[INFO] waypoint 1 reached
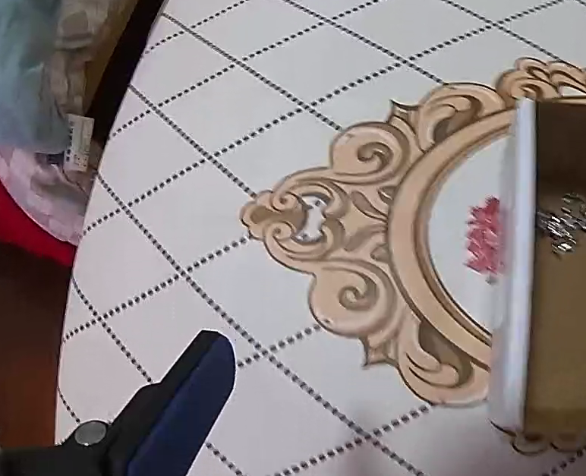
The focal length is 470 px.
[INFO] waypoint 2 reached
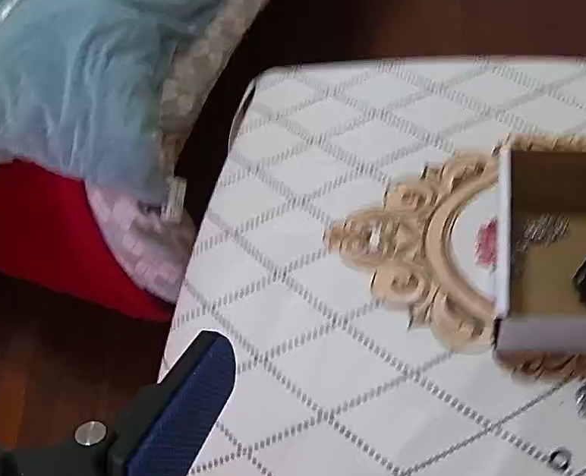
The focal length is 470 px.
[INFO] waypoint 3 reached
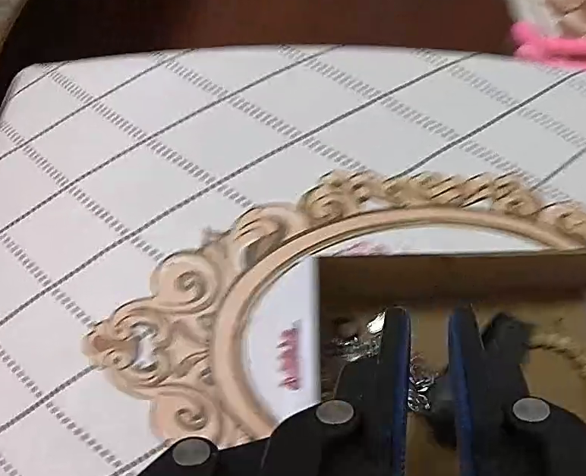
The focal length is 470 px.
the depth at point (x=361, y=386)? 8.7 cm
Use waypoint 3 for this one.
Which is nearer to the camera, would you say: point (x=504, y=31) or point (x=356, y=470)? point (x=356, y=470)
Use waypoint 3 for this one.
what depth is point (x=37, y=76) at 32.8 cm
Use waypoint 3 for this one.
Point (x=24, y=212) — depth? 28.3 cm
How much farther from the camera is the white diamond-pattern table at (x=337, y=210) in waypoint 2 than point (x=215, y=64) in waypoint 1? 8.3 cm
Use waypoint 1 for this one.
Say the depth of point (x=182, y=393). 9.3 cm
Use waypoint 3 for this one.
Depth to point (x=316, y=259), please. 19.5 cm
